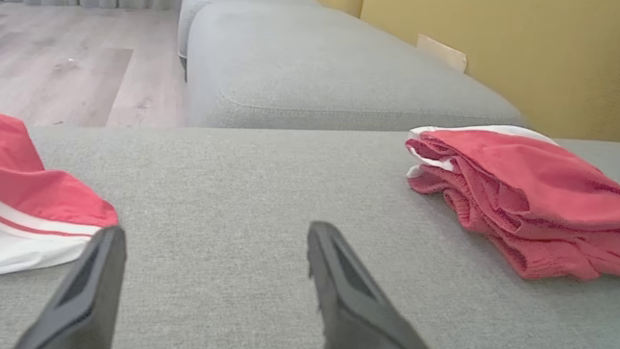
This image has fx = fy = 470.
Let me know the depth of the spot at column 222, row 140.
=> The distance from the camera to the spot at column 222, row 140 is 0.485 m.
Let me know the depth of the spot at column 142, row 241.
=> The distance from the camera to the spot at column 142, row 241 is 0.303 m.
Let me know the depth of the spot at column 66, row 163.
=> The distance from the camera to the spot at column 66, row 163 is 0.387 m.
Let me know the depth of the spot at column 92, row 177.
=> The distance from the camera to the spot at column 92, row 177 is 0.372 m.
Let me know the depth of the spot at column 423, row 27.
=> The distance from the camera to the spot at column 423, row 27 is 1.359 m.
Let me know the depth of the spot at column 559, row 284.
=> The distance from the camera to the spot at column 559, row 284 is 0.342 m.
How much distance separates the camera from the spot at column 402, row 37?
=> Seen from the camera, the spot at column 402, row 37 lies at a depth of 1.476 m.
How far is the spot at column 402, row 37 to the spot at column 66, row 163?
=> Straight-line distance, the spot at column 402, row 37 to the spot at column 66, row 163: 1.252 m.
